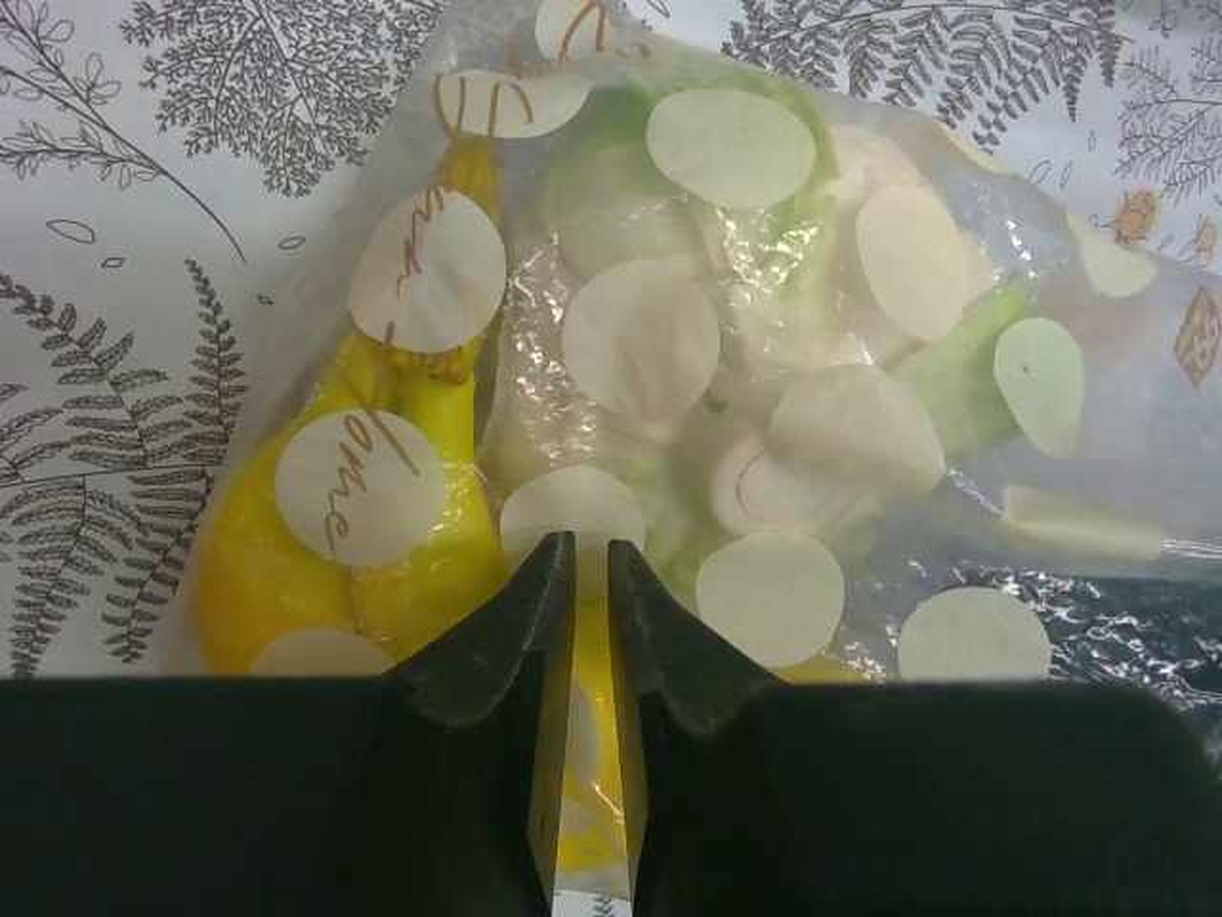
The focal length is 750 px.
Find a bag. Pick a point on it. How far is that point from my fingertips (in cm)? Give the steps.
Where the fingertips would meet: pixel (589, 556), depth ≈ 14.9 cm
Bag: pixel (676, 300), depth ≈ 13.0 cm
Ahead = object depth - fingertip depth = 13.0 - 14.9 = -1.9 cm
Right of the fingertips ≈ 1.5 cm
Down from the fingertips ≈ -4.6 cm
Total distance = √(ahead² + right² + down²) = √((-1.9)² + 1.5² + (-4.6)²) = 5.2 cm
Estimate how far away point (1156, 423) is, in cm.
16.9
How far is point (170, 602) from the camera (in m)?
0.186
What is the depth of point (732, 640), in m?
0.147
